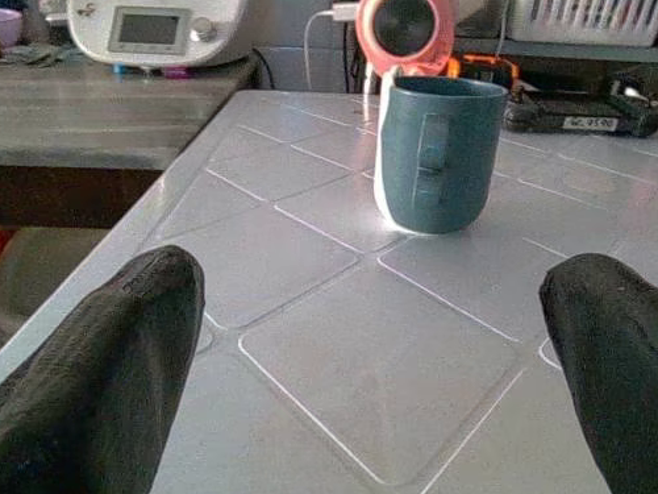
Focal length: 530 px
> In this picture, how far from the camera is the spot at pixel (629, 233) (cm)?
Depth: 37.0 centimeters.
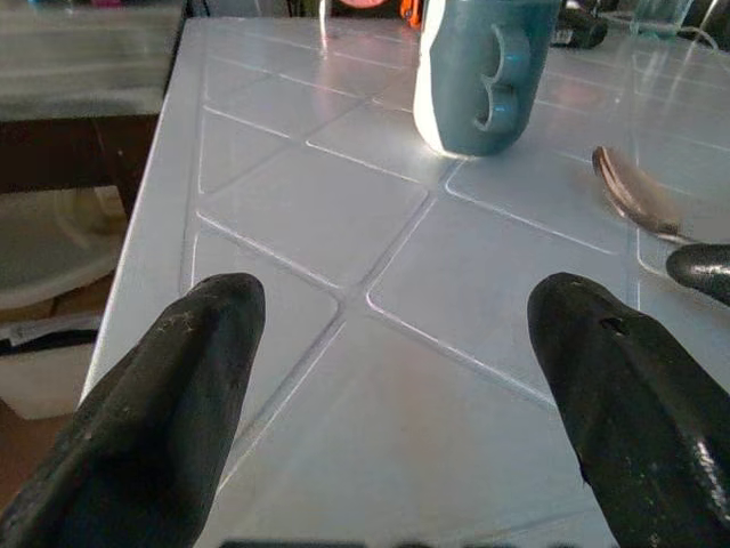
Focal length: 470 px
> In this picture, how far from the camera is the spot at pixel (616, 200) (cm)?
Depth: 24.9 centimeters.
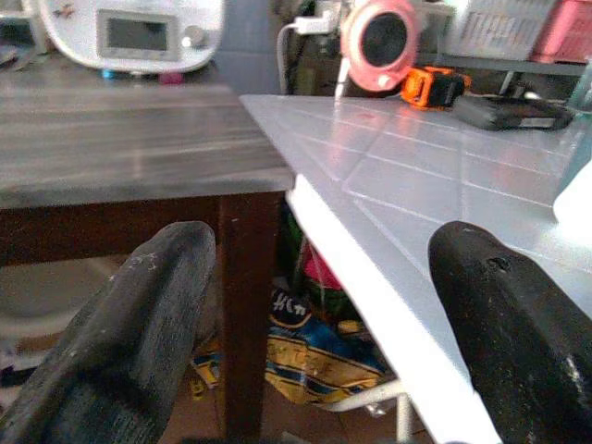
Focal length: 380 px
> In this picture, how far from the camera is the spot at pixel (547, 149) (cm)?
Depth: 52.2 centimeters.
